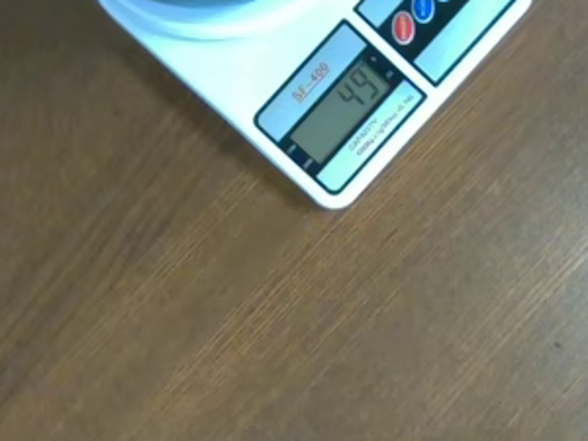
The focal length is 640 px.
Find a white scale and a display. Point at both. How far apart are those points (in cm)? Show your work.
White scale: at (326, 63), depth ≈ 30.9 cm
Display: at (357, 93), depth ≈ 31.0 cm
Gap across the image ≈ 2.1 cm
Depth gap = 31.0 - 30.9 = 0.1 cm
Straight-line distance = √(gap across the image² + depth gap²) = √(2.1² + 0.1²) = 2.1 cm
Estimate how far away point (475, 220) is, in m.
0.322
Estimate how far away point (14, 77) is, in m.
0.337
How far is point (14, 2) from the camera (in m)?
0.339
